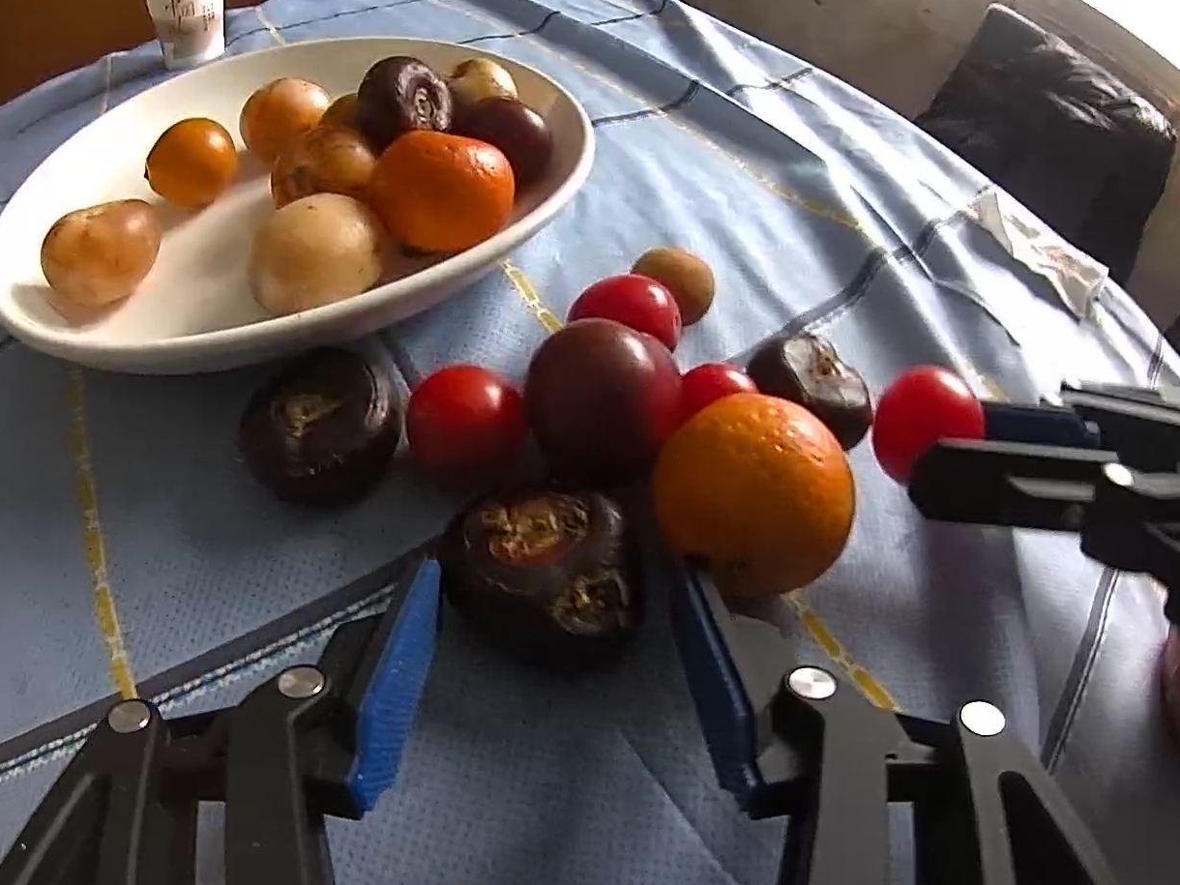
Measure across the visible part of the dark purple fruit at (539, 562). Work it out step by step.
Physical size ≈ 3.8 cm
Edges: (535, 490), (547, 666)
Size in pixels = √((547 - 535)² + (666 - 490)²) = 176 px
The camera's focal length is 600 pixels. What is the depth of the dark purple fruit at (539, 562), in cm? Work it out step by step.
Depth = focal length · physical size / size in pixels = 600 · 3.8 / 176 = 13.0 cm
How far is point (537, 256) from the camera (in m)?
0.212
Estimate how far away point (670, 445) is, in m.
0.129
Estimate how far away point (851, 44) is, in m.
1.122
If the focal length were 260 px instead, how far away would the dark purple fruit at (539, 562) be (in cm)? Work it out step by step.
Depth = focal length · physical size / size in pixels = 260 · 3.8 / 176 = 5.6 cm
